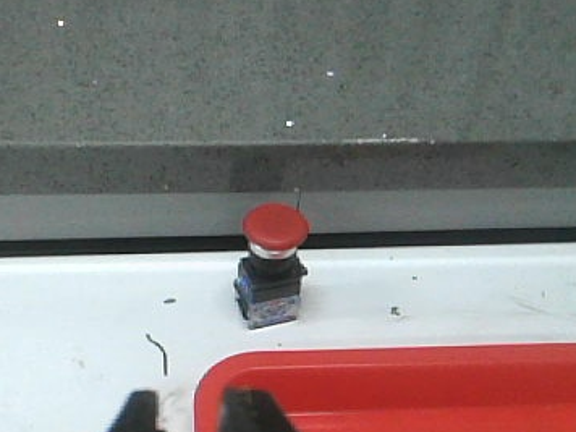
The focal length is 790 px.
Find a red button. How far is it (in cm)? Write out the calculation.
Position in the image: (274, 227)
Edge pixels: (243, 227), (308, 227)
Size in the image = 308 - 243 = 65 px
Real size: about 3.7 cm
Depth = focal length * real size / size in the image = 790 * 3.7 / 65 = 45.0 cm
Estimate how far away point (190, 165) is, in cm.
49.0
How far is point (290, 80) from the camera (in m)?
0.531
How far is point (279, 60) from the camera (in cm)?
54.9
